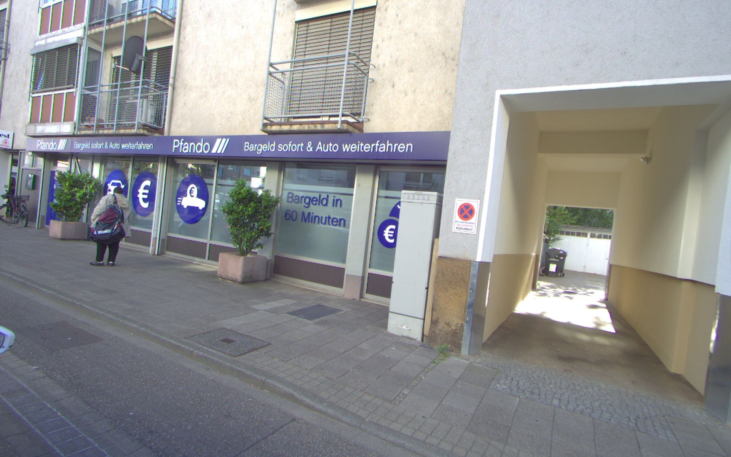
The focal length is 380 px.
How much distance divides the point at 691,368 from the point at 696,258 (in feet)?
4.34

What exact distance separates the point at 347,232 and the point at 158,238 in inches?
217

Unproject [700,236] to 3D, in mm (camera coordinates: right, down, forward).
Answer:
(4206, -23, 4743)

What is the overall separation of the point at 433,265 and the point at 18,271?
701 cm

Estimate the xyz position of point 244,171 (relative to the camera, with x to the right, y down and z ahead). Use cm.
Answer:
(-361, -191, 1106)

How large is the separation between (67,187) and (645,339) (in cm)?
1424

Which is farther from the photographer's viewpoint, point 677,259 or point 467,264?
point 677,259

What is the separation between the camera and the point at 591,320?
822 centimetres

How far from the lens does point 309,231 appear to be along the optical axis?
7.55 m

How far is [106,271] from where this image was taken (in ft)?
23.6

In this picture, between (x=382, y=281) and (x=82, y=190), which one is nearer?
(x=382, y=281)

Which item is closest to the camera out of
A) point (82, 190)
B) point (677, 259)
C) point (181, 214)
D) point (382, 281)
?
point (677, 259)

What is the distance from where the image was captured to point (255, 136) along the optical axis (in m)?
7.61

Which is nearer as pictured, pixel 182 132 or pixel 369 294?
pixel 369 294

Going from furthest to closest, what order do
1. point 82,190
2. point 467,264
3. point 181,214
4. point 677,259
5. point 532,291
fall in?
1. point 532,291
2. point 82,190
3. point 181,214
4. point 677,259
5. point 467,264

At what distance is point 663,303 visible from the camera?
5886mm

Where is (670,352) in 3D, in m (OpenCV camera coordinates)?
(4.18, 1.52, 5.19)

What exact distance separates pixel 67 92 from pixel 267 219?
845cm

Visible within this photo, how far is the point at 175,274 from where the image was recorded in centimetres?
755

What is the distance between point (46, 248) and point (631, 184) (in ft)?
48.4

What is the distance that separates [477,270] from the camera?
14.9ft

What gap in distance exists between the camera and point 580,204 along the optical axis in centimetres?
1303

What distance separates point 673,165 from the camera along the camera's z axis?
5.94 metres
